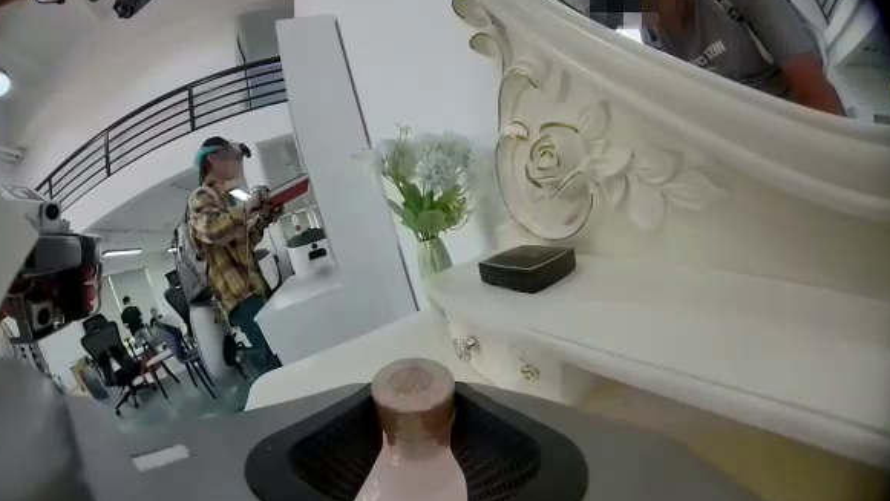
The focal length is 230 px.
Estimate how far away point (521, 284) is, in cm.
17.5
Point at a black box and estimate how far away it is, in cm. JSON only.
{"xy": [529, 270], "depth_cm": 16.7}
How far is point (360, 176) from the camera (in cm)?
82.6
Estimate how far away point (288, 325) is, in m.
0.86
